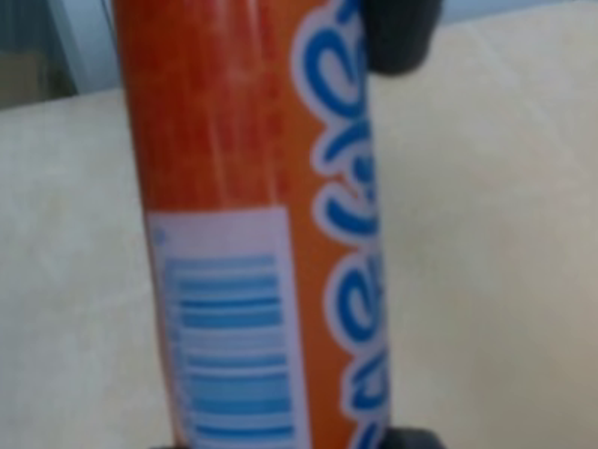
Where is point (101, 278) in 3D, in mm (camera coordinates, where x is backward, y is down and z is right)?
(-441, 26, -92)

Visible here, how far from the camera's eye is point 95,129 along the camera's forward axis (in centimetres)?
51.7

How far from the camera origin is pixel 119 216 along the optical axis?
18.44 inches

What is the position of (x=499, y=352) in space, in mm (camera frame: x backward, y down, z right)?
(-401, 57, 89)

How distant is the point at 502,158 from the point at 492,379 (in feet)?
0.46

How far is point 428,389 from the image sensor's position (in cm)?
39.4

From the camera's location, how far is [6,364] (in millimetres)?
412

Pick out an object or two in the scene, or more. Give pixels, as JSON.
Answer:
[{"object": "tube", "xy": [260, 241]}]

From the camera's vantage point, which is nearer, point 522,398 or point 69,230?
point 522,398

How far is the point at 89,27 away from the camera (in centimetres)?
55.2

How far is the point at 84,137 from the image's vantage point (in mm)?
514

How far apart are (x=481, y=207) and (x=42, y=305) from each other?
8.54 inches

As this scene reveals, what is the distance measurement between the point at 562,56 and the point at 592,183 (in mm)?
107

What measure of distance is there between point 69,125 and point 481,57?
0.781 feet

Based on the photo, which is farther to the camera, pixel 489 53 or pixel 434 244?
pixel 489 53

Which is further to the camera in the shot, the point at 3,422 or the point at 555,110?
the point at 555,110

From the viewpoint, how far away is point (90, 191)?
484mm

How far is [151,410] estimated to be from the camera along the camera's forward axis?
0.39m
